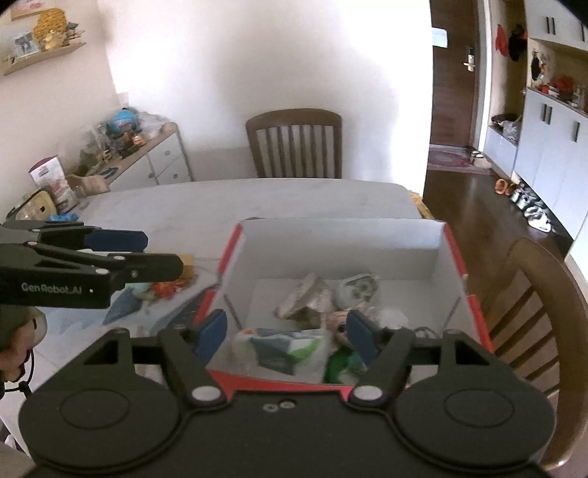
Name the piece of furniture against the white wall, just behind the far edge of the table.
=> It is a wooden chair with a slatted back.
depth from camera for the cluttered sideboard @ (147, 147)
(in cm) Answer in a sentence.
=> The depth is 109.3 cm.
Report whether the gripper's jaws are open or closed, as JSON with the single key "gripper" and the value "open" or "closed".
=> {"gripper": "open"}
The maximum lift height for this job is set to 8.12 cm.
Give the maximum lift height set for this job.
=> The maximum lift height is set to 8.12 cm.
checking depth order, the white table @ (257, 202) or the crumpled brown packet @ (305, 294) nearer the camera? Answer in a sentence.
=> The crumpled brown packet is in front.
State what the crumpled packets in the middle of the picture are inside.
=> The crumpled packets are inside a box with a pale interior and red outer sides.
